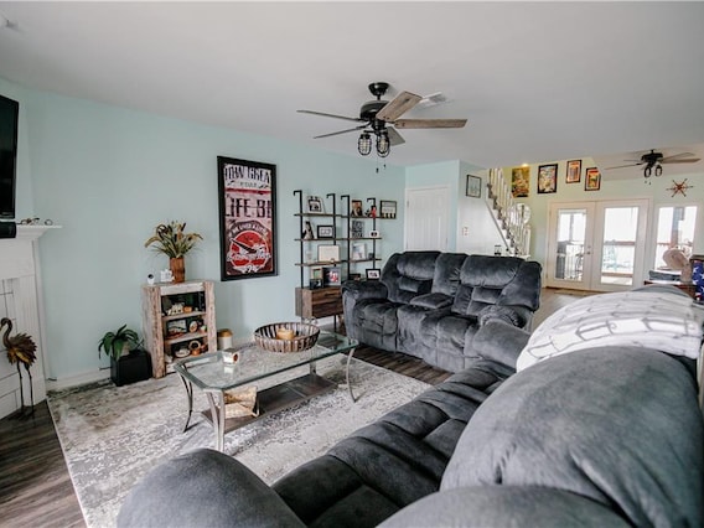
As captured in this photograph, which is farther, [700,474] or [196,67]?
[196,67]

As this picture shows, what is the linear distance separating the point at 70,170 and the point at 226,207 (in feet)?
4.46

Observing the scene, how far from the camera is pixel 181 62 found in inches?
88.3

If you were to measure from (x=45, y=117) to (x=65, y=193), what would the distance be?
60 cm

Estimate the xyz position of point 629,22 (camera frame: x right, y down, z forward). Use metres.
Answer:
(1.48, -1.30, 1.95)

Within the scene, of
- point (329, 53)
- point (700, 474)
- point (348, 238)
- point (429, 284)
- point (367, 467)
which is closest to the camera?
point (700, 474)

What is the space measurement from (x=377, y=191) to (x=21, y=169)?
4.22 meters

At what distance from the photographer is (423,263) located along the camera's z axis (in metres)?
3.99

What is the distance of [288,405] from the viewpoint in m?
2.26

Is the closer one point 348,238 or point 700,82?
point 700,82

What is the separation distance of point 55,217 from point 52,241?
19 centimetres

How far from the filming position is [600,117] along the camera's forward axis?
3.42 meters

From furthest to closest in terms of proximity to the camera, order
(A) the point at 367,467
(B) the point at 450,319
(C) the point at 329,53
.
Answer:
(B) the point at 450,319, (C) the point at 329,53, (A) the point at 367,467

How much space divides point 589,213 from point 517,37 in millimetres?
7002

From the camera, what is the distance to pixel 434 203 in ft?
18.7

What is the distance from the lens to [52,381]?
2726 millimetres

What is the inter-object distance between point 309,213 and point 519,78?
104 inches

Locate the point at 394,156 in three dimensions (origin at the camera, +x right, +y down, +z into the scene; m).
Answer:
(0.62, -1.59, 5.18)

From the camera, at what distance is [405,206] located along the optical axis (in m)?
6.03

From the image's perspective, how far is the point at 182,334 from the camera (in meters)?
3.18

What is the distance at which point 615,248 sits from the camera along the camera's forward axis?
744 centimetres

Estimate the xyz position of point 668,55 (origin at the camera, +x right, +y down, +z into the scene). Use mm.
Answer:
(1997, -1324, 2300)
